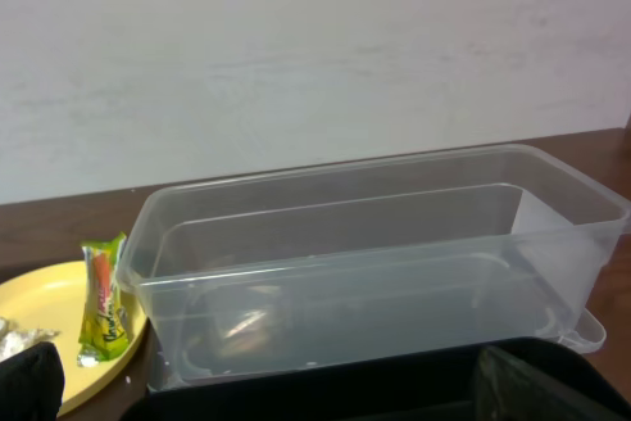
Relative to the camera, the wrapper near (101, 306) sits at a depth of 35.0 centimeters.
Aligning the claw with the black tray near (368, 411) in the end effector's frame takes 6.6 centimeters to the right and 14.1 centimeters down.
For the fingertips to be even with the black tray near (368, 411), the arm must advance 11.8 centimeters.
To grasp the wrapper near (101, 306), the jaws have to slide left.
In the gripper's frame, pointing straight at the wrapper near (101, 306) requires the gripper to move down.
